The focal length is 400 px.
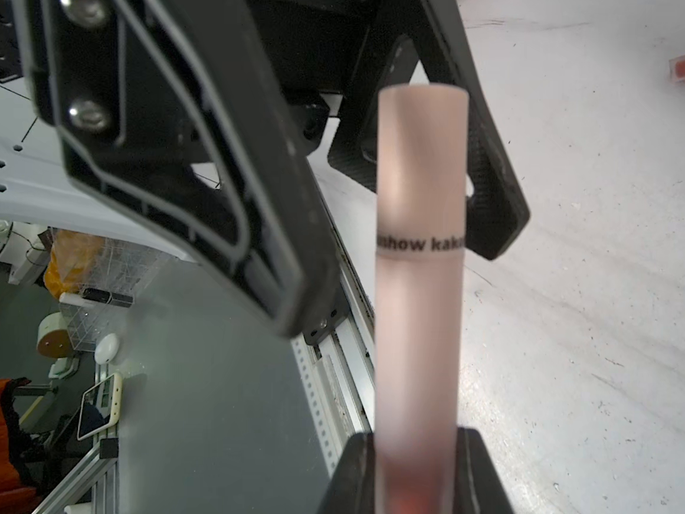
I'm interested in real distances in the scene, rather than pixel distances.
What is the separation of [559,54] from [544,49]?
20 millimetres

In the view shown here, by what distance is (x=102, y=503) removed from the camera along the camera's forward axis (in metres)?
0.727

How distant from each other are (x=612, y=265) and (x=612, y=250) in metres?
0.012

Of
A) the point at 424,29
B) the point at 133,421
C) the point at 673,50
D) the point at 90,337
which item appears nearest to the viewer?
the point at 424,29

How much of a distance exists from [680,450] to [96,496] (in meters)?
0.828

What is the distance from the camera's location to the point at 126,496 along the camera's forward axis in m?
0.688

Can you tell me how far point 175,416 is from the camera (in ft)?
2.171

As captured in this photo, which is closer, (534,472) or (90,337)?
(534,472)

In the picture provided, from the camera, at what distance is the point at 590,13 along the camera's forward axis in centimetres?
35.1

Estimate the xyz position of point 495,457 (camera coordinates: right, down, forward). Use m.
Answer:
(0.128, 0.154, 0.322)

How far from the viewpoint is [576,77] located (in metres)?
0.347

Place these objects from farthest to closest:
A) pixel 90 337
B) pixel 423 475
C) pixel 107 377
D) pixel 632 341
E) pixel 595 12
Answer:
pixel 90 337
pixel 107 377
pixel 595 12
pixel 632 341
pixel 423 475

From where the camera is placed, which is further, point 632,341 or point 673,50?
point 673,50

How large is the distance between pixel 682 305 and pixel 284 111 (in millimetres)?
317

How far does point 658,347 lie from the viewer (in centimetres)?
25.6

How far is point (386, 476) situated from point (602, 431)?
0.269m

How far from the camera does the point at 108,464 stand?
2.425 feet

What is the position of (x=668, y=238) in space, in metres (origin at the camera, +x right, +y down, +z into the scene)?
(0.250, -0.013, 0.265)

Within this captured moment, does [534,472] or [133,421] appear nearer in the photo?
[534,472]

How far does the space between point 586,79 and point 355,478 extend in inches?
15.81

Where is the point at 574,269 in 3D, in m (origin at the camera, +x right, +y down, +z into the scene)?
(0.197, 0.011, 0.309)

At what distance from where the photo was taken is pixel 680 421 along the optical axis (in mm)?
239

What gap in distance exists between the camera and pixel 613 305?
0.282 meters
